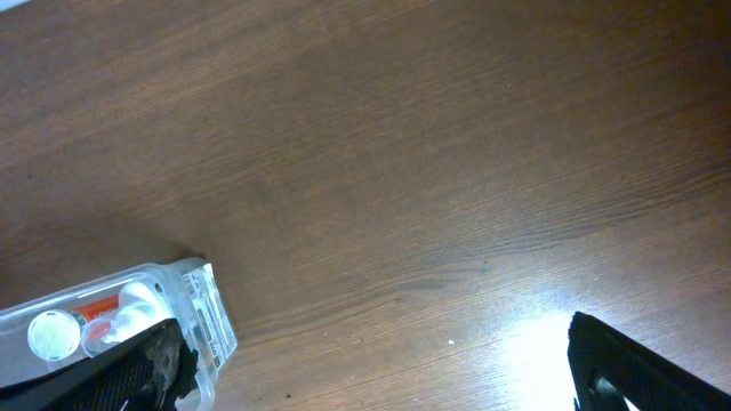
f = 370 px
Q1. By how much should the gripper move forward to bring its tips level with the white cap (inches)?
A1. about 4.7 in

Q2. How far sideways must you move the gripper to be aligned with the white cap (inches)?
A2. 8.3 in left

